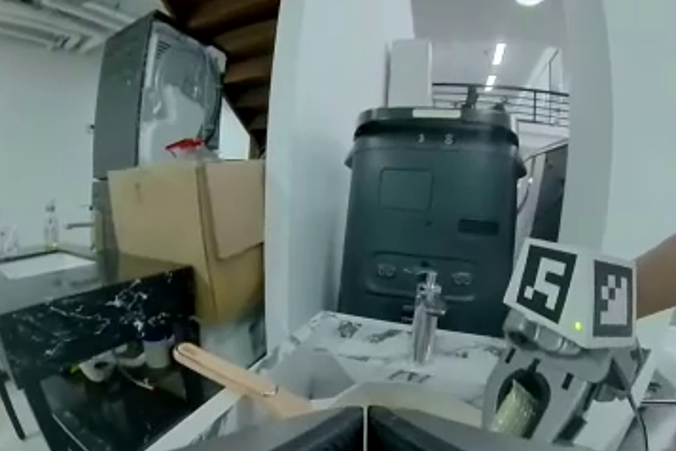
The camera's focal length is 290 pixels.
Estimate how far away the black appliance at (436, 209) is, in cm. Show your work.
Actual span ≈ 55.5 cm
Edge pixels: (348, 201), (516, 218)
Span in pixels = sqrt((516 - 348)^2 + (218 - 201)^2) = 169 px
Distance = focal length * actual span / span in pixels = 290 * 55.5 / 169 = 95.2 cm
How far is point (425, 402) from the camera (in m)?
0.462
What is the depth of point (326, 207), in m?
1.136
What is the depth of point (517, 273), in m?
0.228
